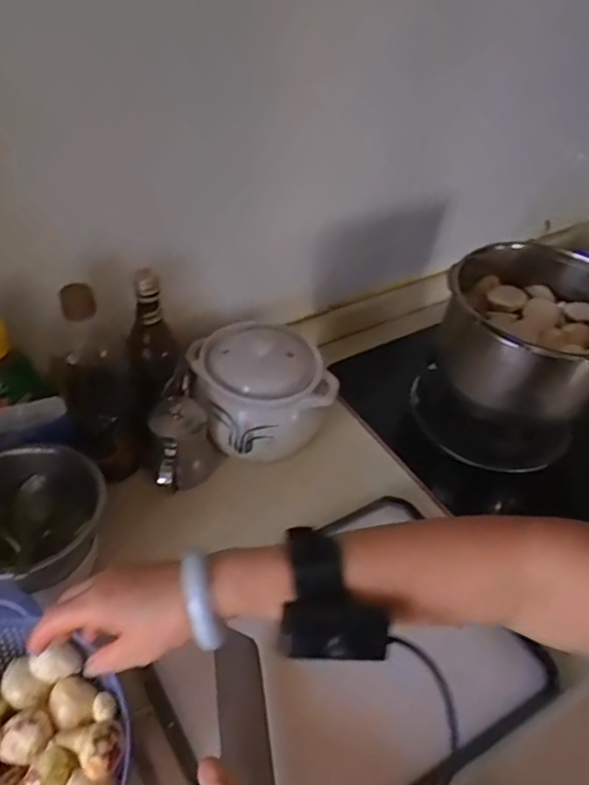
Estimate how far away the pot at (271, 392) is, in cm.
74.6
